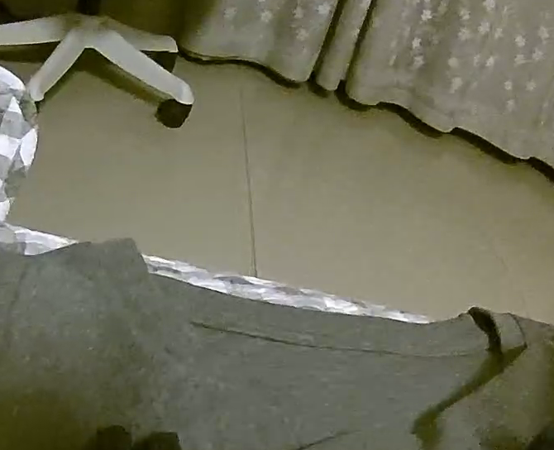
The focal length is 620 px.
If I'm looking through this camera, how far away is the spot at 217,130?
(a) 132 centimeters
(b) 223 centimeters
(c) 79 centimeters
a
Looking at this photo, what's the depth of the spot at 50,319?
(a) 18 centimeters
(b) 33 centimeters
a
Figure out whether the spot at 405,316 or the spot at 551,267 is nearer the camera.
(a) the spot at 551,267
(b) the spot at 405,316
b
